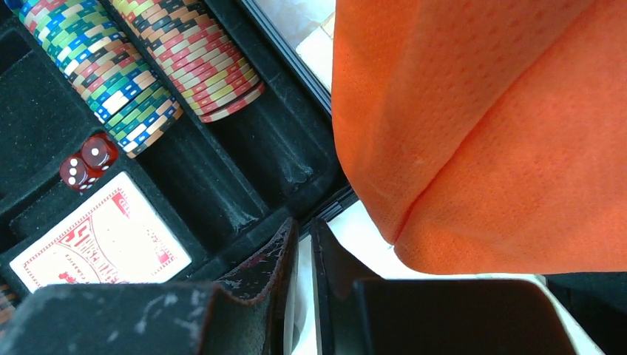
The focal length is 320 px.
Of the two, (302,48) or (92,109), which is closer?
(302,48)

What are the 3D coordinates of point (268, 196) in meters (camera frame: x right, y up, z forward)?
(-0.025, -0.009, 0.180)

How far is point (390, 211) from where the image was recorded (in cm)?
10.3

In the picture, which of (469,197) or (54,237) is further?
(54,237)

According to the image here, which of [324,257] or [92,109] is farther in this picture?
[92,109]

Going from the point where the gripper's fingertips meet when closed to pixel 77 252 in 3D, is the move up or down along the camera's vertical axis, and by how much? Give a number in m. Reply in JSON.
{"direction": "down", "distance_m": 0.022}

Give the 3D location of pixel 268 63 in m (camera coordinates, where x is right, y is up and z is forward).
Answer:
(-0.023, 0.058, 0.161)

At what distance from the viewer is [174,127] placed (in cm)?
19.2

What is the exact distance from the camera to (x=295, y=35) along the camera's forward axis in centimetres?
19.3

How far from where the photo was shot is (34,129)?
0.199 metres

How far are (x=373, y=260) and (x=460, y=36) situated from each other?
0.519 feet

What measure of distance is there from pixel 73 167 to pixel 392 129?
185mm

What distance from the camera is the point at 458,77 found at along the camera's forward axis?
6.7 centimetres

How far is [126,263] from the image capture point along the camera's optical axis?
181 millimetres

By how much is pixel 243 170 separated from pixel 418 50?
127mm

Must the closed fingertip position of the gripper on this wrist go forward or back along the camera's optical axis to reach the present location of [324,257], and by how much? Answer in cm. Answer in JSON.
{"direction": "back", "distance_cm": 5.3}

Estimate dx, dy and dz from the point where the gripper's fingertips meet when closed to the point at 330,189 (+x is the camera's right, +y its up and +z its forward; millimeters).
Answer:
(12, 16, 8)

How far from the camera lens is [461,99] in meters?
0.070

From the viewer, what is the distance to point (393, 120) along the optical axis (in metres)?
0.084

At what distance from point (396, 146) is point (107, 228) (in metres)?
0.172

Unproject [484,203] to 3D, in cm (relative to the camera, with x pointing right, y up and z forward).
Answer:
(4.5, -0.6, 8.3)

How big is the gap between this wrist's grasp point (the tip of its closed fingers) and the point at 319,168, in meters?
0.040

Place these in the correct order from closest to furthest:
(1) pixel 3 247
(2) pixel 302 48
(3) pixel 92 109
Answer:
(2) pixel 302 48 < (3) pixel 92 109 < (1) pixel 3 247

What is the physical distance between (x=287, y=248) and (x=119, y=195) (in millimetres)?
126

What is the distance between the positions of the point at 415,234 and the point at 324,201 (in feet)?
0.205

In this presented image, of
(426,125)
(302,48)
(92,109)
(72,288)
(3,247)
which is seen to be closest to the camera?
(72,288)

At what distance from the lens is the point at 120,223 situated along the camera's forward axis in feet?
0.591
